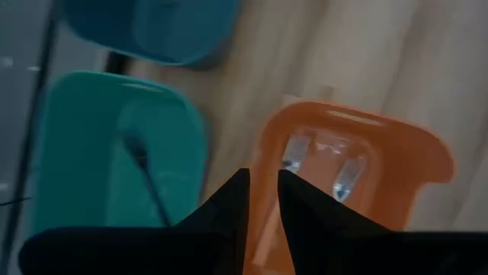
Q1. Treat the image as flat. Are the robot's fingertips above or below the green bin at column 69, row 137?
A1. Below

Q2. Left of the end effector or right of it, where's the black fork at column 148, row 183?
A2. Left

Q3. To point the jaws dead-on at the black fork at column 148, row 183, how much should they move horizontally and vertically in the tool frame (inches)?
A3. 6.5 inches left and 5.6 inches down

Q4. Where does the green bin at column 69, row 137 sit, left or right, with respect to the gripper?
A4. Left

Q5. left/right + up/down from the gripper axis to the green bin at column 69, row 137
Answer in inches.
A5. 9.2 inches left and 1.8 inches down

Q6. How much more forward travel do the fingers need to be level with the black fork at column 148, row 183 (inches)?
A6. 9.6 inches

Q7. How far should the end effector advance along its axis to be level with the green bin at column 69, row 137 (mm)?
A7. 192 millimeters

